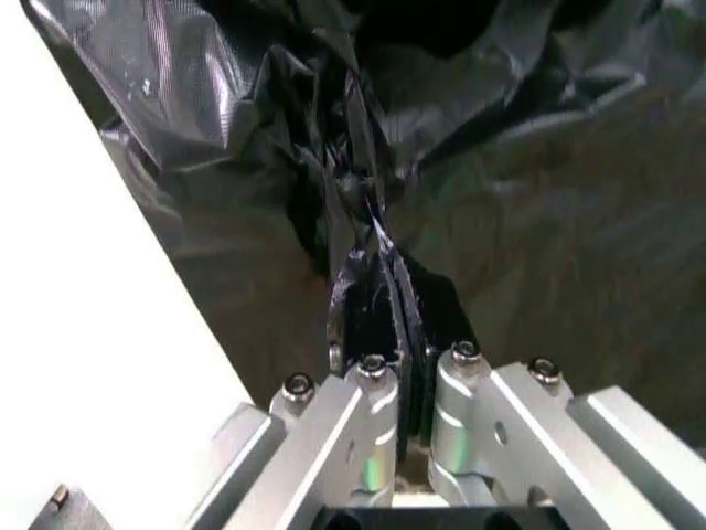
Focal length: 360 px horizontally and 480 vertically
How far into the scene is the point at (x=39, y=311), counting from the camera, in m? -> ~0.362 m.
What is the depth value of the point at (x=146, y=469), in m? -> ~0.435 m.
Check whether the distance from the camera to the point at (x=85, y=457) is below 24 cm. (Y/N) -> N.
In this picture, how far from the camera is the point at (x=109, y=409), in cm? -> ~40.1 cm.
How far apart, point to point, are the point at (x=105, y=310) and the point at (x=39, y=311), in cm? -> ~9.5 cm.
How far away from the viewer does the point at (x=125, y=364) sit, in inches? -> ~14.2 in.
